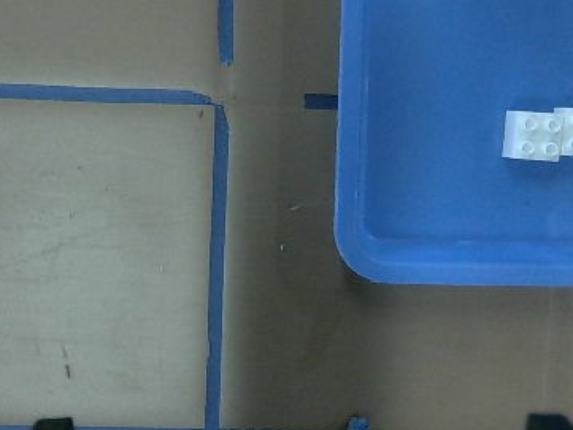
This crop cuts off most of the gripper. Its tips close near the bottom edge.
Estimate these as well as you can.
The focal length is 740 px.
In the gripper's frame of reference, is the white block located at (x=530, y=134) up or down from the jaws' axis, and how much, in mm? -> About 37 mm up.
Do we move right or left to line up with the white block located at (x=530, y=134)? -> Pretty sure it's right.
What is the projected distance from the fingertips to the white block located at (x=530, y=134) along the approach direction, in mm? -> 341 mm more.
